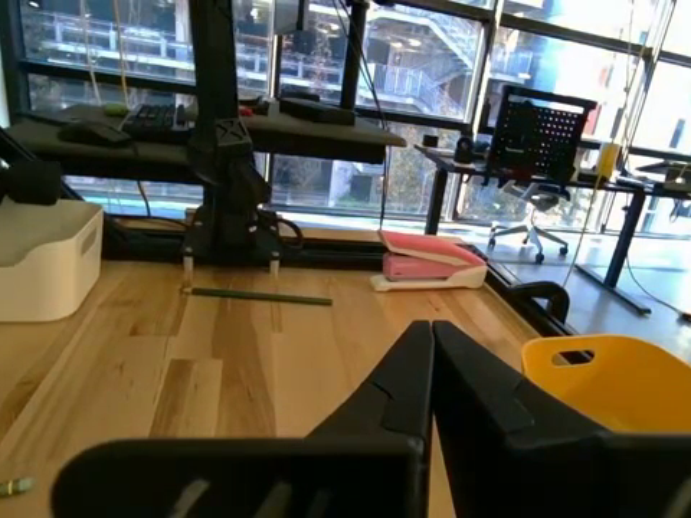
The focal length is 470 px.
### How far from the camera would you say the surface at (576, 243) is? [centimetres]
365cm

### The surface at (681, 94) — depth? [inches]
151in

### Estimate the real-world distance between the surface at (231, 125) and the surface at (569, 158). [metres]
2.21m

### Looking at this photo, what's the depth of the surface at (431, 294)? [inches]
25in

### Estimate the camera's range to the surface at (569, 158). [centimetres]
233cm

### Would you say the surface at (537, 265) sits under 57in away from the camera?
no

